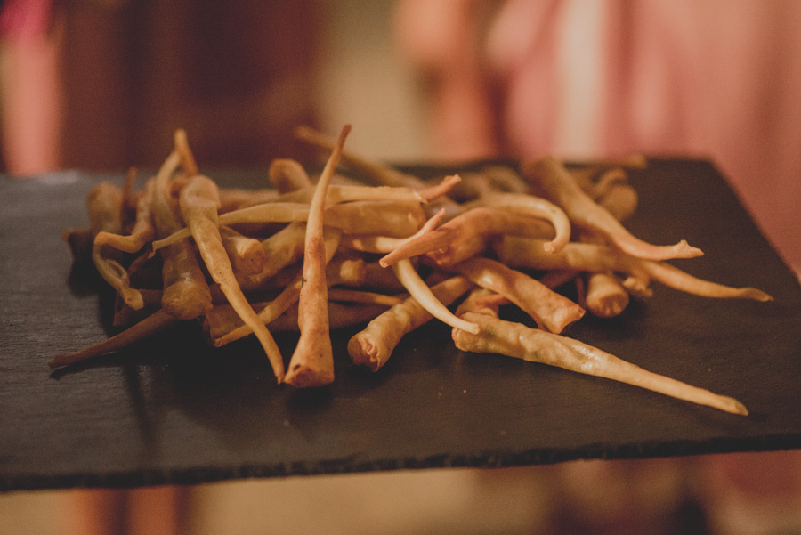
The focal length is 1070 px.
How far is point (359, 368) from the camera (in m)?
0.34
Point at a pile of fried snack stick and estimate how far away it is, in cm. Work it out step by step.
Location: (381, 260)
Endpoints: (66, 239), (765, 297)
Size in pixels = √((765 − 66)² + (297 − 239)²) = 701 px
Physical size ≈ 24.0 cm
Depth = focal length × physical size / size in pixels = 1070 × 24.0 / 701 = 36.6 cm
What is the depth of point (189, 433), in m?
0.32
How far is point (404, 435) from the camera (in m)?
0.32
